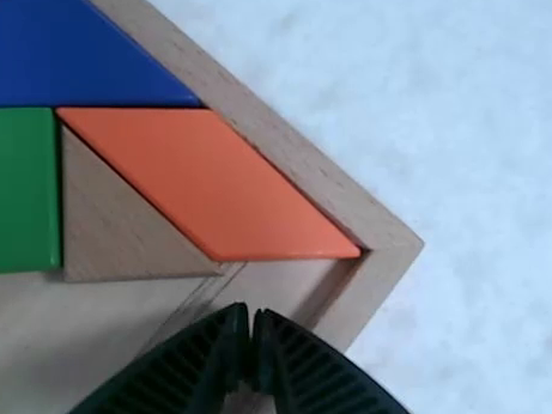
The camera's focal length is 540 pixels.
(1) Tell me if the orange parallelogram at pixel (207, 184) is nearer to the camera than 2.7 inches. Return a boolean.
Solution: false
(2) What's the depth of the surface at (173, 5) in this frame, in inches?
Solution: about 5.1 inches
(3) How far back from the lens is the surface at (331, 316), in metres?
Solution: about 0.120 metres
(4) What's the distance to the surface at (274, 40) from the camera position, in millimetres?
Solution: about 133 millimetres
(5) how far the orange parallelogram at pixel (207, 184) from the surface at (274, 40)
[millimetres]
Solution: about 41 millimetres
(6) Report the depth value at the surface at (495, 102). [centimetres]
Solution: about 14.0 centimetres
